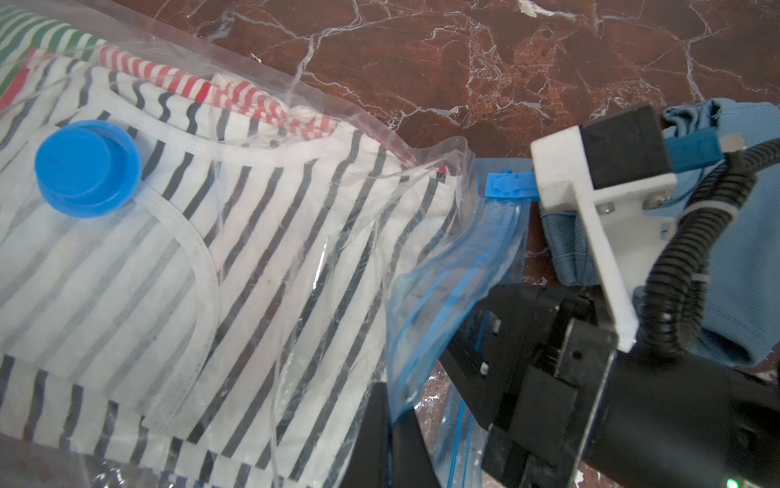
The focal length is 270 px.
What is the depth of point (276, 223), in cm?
18.0
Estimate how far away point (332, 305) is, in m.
0.174
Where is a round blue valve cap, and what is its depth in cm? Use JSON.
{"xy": [86, 168], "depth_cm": 15.4}
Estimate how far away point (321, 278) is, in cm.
17.7
